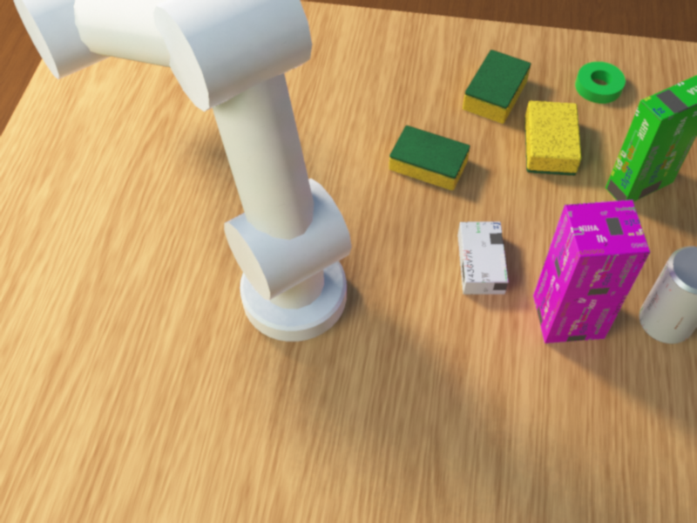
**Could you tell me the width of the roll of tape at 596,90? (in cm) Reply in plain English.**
The real-world width of the roll of tape at 596,90 is close to 6.9 centimeters.

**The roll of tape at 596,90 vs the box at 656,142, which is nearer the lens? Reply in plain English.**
Of the roll of tape at 596,90 and the box at 656,142, nearest the camera position is the box.

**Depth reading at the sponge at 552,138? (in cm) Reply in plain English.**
The distance from the camera to the sponge at 552,138 is 114.5 centimeters.

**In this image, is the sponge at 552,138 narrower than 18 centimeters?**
yes

